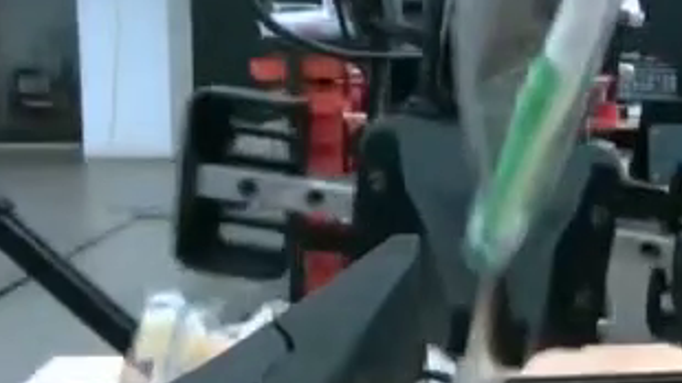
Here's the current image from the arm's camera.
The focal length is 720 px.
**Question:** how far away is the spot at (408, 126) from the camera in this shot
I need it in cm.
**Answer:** 19.4 centimetres

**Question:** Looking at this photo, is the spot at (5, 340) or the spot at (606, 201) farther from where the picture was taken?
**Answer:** The spot at (5, 340)

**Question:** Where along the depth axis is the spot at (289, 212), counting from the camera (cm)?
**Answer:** 22.2 centimetres

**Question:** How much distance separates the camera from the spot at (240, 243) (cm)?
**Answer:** 22.7 centimetres

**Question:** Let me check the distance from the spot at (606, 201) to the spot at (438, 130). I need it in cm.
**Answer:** 5.1 centimetres

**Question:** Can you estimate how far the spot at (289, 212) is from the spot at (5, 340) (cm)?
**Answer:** 315.0 centimetres

